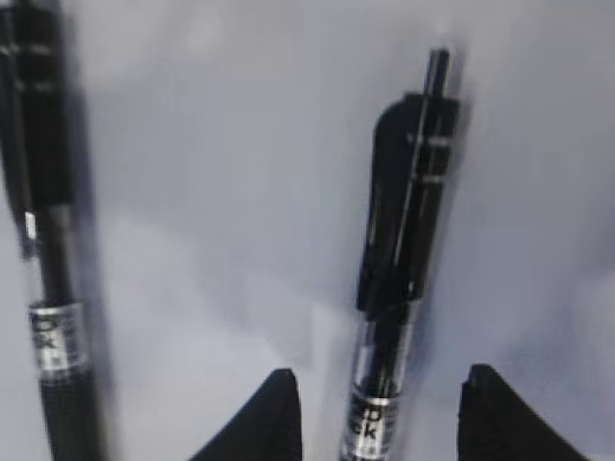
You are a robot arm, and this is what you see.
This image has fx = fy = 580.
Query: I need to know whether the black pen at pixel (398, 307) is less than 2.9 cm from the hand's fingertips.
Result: yes
